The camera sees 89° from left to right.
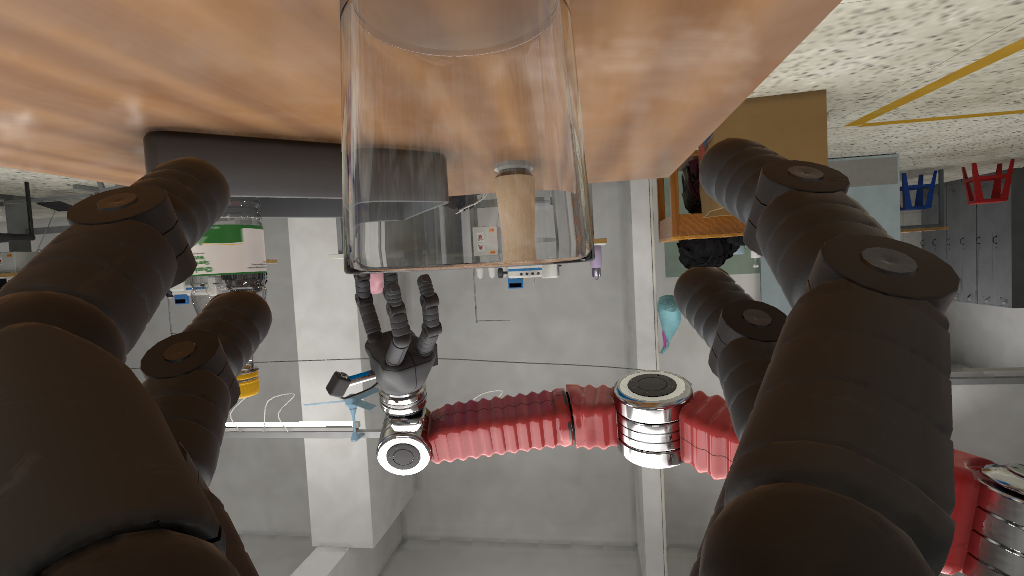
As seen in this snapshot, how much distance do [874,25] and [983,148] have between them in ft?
14.267

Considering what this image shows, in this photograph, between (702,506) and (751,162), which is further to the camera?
(702,506)

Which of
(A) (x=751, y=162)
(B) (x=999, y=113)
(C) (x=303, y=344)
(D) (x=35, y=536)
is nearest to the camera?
(D) (x=35, y=536)

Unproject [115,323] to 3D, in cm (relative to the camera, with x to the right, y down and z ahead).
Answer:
(-6.0, 0.5, 7.8)

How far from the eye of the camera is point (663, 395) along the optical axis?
63.1cm

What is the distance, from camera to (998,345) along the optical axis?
7559 millimetres

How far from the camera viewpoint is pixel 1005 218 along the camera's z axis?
6.760m

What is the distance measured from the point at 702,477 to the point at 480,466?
2.392 meters

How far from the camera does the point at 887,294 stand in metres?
0.070

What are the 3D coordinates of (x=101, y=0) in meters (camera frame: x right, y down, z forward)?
(-0.133, -0.093, 0.168)

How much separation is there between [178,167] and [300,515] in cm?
712.2

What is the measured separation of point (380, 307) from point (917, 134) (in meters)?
4.881

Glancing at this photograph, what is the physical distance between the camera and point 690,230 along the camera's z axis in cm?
375.8

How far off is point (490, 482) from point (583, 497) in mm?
1041

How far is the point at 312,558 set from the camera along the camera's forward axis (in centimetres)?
463.7

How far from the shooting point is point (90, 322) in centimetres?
7.2

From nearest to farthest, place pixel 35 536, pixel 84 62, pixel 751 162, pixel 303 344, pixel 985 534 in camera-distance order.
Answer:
pixel 35 536 → pixel 751 162 → pixel 84 62 → pixel 985 534 → pixel 303 344

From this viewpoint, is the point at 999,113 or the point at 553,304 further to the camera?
the point at 553,304

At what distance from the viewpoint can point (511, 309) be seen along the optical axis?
5.671 meters

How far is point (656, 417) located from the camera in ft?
2.028

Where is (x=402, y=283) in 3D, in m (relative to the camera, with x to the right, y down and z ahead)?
(-1.217, -0.050, 5.764)

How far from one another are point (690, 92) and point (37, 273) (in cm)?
30.2

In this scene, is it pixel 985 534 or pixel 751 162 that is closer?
pixel 751 162
